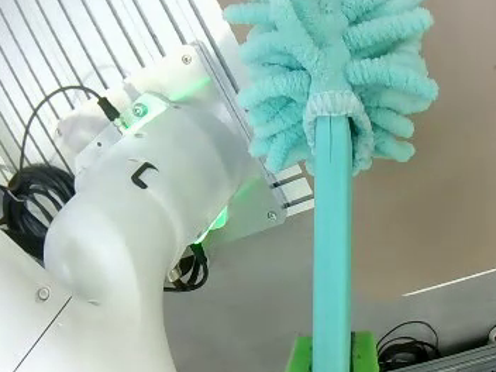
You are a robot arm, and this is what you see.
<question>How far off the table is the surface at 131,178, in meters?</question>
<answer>0.031 meters.</answer>
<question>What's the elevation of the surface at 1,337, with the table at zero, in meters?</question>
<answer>0.229 meters.</answer>
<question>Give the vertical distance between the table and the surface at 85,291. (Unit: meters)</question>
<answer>0.152 meters.</answer>
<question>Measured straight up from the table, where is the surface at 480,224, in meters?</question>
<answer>0.000 meters.</answer>
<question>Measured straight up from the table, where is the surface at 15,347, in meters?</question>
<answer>0.228 meters.</answer>
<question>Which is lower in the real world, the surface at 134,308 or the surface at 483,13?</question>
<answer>The surface at 483,13.</answer>
